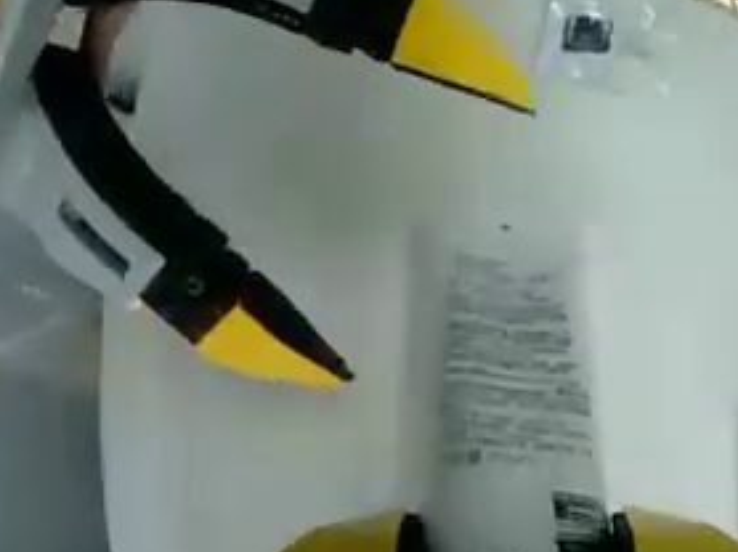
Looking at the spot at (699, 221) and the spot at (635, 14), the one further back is the spot at (635, 14).
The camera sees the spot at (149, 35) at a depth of 33.2 cm.
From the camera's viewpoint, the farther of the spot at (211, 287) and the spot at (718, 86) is the spot at (718, 86).
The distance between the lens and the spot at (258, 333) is 15.6 cm.
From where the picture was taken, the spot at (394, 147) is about 23.7 cm away.
